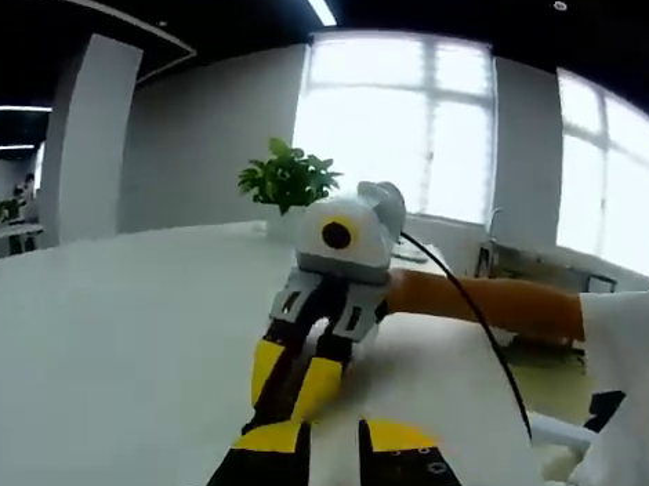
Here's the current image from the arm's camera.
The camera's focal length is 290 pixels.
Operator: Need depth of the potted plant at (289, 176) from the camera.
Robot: Roughly 999 mm.
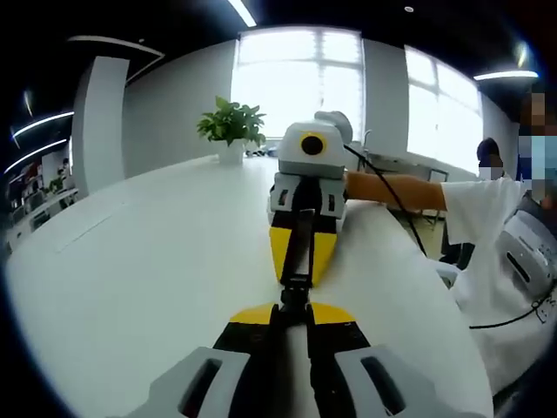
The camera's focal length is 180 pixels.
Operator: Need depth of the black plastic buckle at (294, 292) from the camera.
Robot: Roughly 134 mm.
